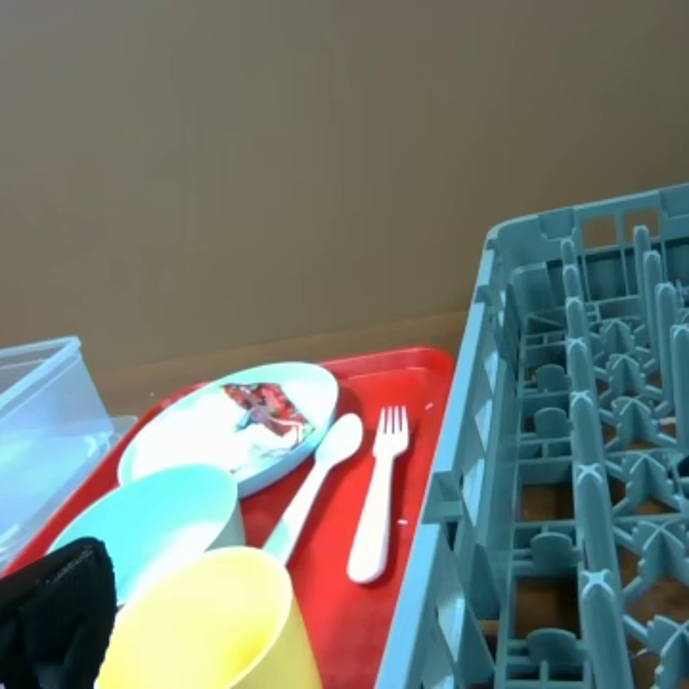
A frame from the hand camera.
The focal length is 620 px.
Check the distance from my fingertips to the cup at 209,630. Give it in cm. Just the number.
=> 21.8
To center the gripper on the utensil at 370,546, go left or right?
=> left
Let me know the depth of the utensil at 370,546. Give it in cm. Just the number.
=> 35.4
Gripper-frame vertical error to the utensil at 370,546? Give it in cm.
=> down by 18.2
